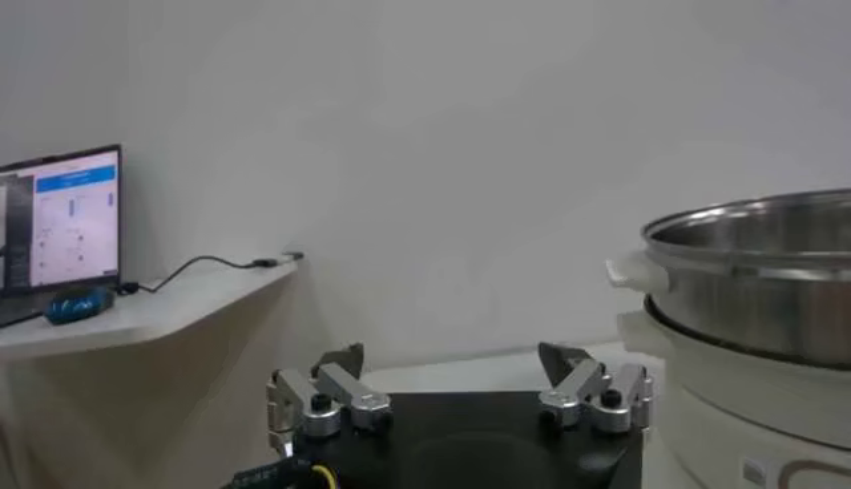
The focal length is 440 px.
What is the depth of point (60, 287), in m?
0.727
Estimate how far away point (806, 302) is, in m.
0.265
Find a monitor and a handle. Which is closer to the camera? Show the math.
Monitor: pixel (60, 190), depth ≈ 75.8 cm
Handle: pixel (636, 274), depth ≈ 37.7 cm
Depths: 37.7 < 75.8
Closer: handle
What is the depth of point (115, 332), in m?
0.424
